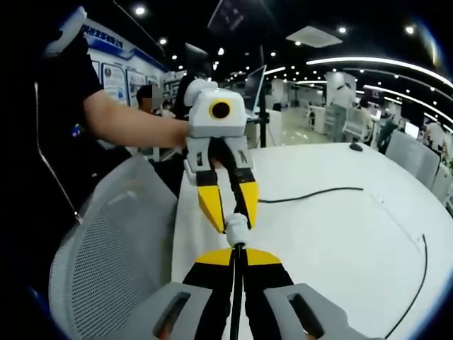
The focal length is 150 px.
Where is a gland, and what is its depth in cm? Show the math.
Position in the image: (237, 228)
Edge pixels: (225, 232), (247, 227)
Size in the image = sqrt((247 - 225)**2 + (232 - 227)**2) = 23 px
Actual size ~ 2.0 cm
Depth = focal length * actual size / size in the image = 150 * 2.0 / 23 = 13.0 cm
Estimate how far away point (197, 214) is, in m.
0.341
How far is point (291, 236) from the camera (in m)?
0.268
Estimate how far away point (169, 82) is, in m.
3.399
